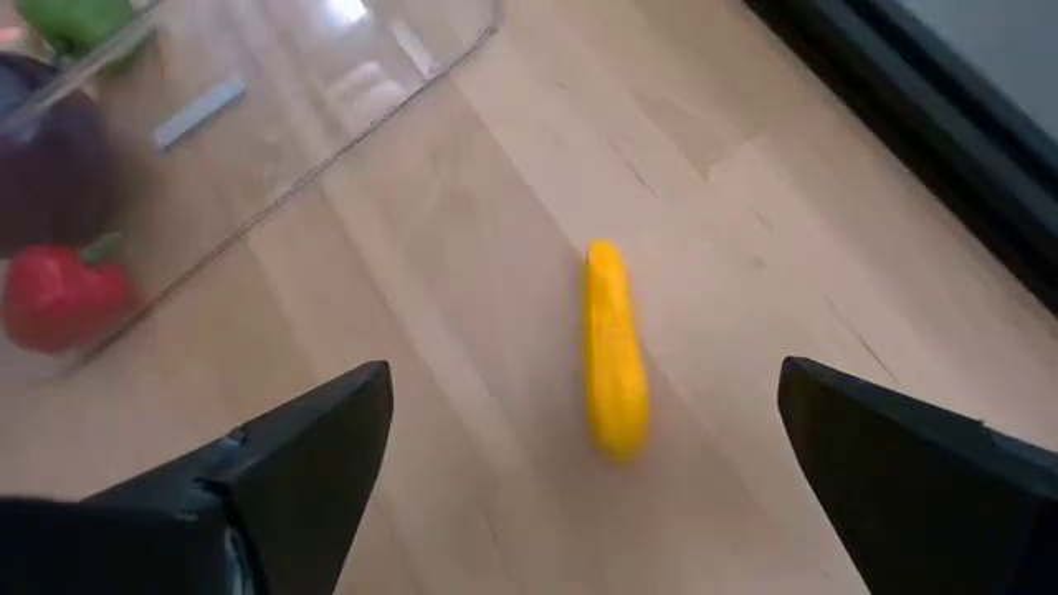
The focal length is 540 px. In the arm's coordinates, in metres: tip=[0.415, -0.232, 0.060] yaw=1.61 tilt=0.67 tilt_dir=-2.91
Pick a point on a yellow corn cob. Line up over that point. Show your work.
Yellow corn cob: pixel (615, 374)
Spot straight below the gripper: (587, 412)
Gap right in the picture ≈ 0.008 m
Gap up in the picture ≈ 0.011 m
Picture right, in the arm's axes = (cos(yaw), sin(yaw)) = (cos(1.61), sin(1.61)) = (-0.039, 0.999)
Picture up, in the arm's axes = (-sin(yaw), cos(yaw)) = (-0.999, -0.039)
Move = gap right * picture right + gap up * picture up = 0.008 * (-0.039, 0.999) + 0.011 * (-0.999, -0.039) = (-0.011, 0.008) m
Target = tip + move = (0.415, -0.232) + (-0.011, 0.008) = (0.404, -0.224) m
Length of the move = sqrt((-0.011)^2 + 0.008^2) = 0.014 m
Lined up before the move (within 0.02 m)? 0.014 < 0.02, so yes
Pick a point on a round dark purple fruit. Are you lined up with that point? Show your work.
Round dark purple fruit: pixel (57, 154)
Spot straight below the gripper: (587, 412)
Gap right in the picture ≈ -0.175 m
Gap up in the picture ≈ 0.085 m
Picture right, in the arm's axes = (cos(yaw), sin(yaw)) = (cos(1.61), sin(1.61)) = (-0.039, 0.999)
Picture up, in the arm's axes = (-sin(yaw), cos(yaw)) = (-0.999, -0.039)
Move = gap right * picture right + gap up * picture up = -0.175 * (-0.039, 0.999) + 0.085 * (-0.999, -0.039) = (-0.078, -0.178) m
Target = tip + move = (0.415, -0.232) + (-0.078, -0.178) = (0.337, -0.410) m
Length of the move = sqrt((-0.078)^2 + (-0.178)^2) = 0.194 m
Lined up (within 0.02 m)? 0.194 >= 0.02, so no
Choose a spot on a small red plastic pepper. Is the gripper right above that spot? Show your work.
Small red plastic pepper: pixel (68, 290)
Spot straight below the gripper: (587, 412)
Gap right in the picture ≈ -0.161 m
Gap up in the picture ≈ 0.037 m
Picture right, in the arm's axes = (cos(yaw), sin(yaw)) = (cos(1.61), sin(1.61)) = (-0.039, 0.999)
Picture up, in the arm's axes = (-sin(yaw), cos(yaw)) = (-0.999, -0.039)
Move = gap right * picture right + gap up * picture up = -0.161 * (-0.039, 0.999) + 0.037 * (-0.999, -0.039) = (-0.031, -0.162) m
Target = tip + move = (0.415, -0.232) + (-0.031, -0.162) = (0.384, -0.394) m
Length of the move = sqrt((-0.031)^2 + (-0.162)^2) = 0.165 m
Lined up (within 0.02 m)? 0.165 >= 0.02, so no
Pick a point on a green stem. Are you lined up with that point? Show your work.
Green stem: pixel (96, 253)
Spot straight below the gripper: (587, 412)
Gap right in the picture ≈ -0.168 m
Gap up in the picture ≈ 0.055 m
Picture right, in the arm's axes = (cos(yaw), sin(yaw)) = (cos(1.61), sin(1.61)) = (-0.039, 0.999)
Picture up, in the arm's axes = (-sin(yaw), cos(yaw)) = (-0.999, -0.039)
Move = gap right * picture right + gap up * picture up = -0.168 * (-0.039, 0.999) + 0.055 * (-0.999, -0.039) = (-0.048, -0.170) m
Target = tip + move = (0.415, -0.232) + (-0.048, -0.170) = (0.367, -0.402) m
Length of the move = sqrt((-0.048)^2 + (-0.170)^2) = 0.177 m
Lined up (within 0.02 m)? 0.177 >= 0.02, so no
